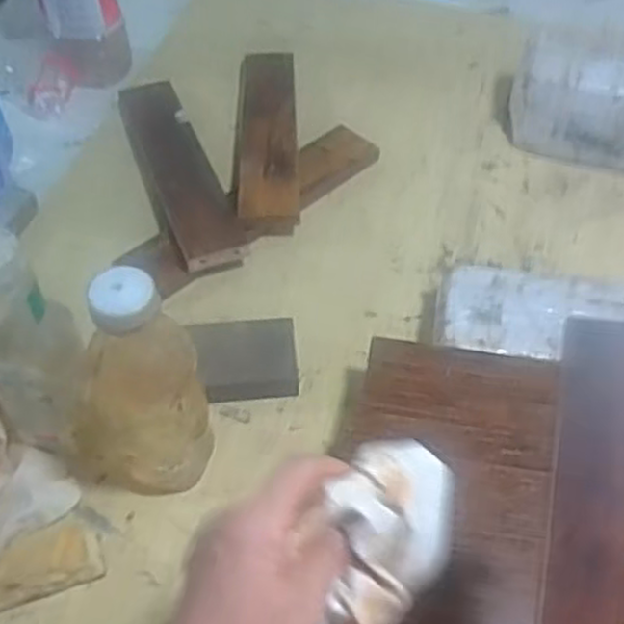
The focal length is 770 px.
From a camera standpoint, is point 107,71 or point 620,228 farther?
point 107,71

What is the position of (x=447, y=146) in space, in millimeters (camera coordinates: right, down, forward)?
(160, -190, 899)

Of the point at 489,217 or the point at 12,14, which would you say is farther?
the point at 12,14

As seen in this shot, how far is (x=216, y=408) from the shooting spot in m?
0.652

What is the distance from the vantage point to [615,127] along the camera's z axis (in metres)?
0.829

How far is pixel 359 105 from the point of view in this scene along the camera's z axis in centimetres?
94.0

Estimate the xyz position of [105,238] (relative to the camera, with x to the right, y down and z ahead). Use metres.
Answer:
(-0.203, -0.071, 0.802)

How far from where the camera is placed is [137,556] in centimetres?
58.2

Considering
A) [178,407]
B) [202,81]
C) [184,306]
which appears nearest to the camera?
[178,407]

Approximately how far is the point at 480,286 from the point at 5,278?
15.11 inches

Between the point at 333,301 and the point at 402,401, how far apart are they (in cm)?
18.2

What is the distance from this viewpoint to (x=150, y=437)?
1.731 feet

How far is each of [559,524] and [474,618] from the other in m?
0.216

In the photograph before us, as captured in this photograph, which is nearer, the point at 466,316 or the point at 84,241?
the point at 466,316

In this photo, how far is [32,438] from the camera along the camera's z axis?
61.4cm

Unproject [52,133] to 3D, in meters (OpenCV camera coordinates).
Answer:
(-0.299, -0.205, 0.958)

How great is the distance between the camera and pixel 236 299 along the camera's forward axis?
2.424 ft

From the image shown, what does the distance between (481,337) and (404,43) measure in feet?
1.815

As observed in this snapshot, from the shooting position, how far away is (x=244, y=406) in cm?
65.8

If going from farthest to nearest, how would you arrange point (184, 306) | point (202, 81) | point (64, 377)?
point (202, 81), point (184, 306), point (64, 377)

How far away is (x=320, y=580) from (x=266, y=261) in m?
0.470

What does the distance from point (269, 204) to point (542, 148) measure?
332 mm

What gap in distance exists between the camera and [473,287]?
678 mm
